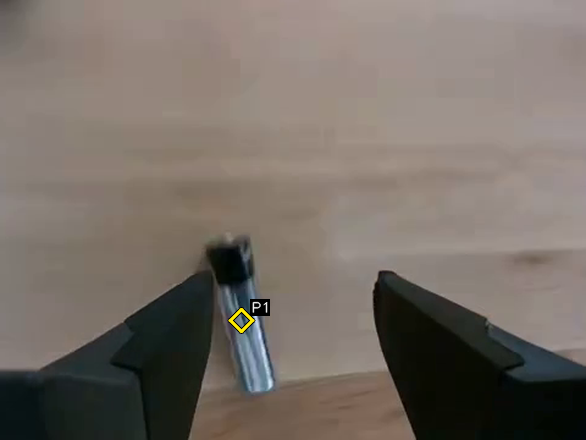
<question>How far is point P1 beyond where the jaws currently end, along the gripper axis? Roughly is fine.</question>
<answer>19 millimetres</answer>
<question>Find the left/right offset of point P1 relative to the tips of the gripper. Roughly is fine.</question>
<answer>18 millimetres left</answer>
